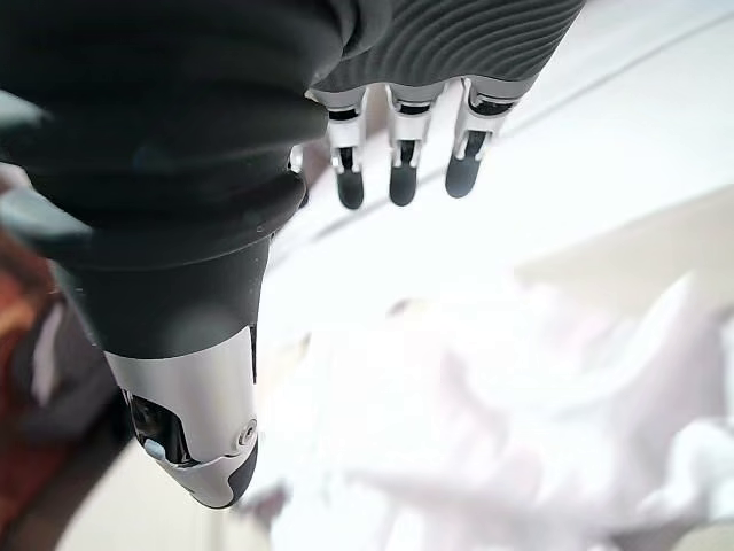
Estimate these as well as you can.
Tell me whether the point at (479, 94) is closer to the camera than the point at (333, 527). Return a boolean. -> true
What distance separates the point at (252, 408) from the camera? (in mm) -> 96 mm
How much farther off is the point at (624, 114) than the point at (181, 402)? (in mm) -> 454 mm
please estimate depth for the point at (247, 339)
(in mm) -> 84 mm
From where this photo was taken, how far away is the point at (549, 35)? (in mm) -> 85 mm
